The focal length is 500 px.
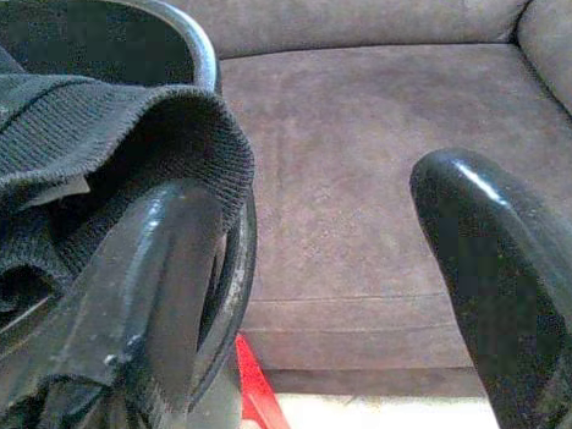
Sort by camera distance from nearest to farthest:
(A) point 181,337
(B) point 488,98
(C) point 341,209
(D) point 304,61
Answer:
(A) point 181,337 < (C) point 341,209 < (B) point 488,98 < (D) point 304,61

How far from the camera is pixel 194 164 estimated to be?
0.373 ft

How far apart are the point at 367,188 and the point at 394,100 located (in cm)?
18.7

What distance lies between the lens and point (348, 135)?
0.633 meters

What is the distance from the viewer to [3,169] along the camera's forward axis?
0.348ft

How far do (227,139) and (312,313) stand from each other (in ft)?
1.514

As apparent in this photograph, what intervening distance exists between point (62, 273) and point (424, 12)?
80.6cm

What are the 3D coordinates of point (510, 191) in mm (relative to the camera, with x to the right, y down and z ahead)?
(34, -4, 75)

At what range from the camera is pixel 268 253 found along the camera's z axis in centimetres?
56.4

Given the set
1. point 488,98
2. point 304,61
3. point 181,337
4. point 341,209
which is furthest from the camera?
point 304,61

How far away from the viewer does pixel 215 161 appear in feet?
0.373

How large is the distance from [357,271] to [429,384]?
0.247 meters

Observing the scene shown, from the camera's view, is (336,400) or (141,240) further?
(336,400)

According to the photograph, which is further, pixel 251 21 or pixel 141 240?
pixel 251 21

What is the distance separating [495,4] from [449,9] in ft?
0.228

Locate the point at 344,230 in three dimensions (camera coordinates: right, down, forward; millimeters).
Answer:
(66, 18, 552)

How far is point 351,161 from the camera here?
598 millimetres

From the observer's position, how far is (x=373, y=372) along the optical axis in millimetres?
669

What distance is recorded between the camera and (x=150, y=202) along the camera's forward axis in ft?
0.265

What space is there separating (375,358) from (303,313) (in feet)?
0.385

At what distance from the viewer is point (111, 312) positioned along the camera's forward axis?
0.061 metres

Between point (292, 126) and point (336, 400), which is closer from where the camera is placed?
point (292, 126)

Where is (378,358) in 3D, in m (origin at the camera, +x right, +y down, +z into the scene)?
(0.113, 0.176, 0.595)
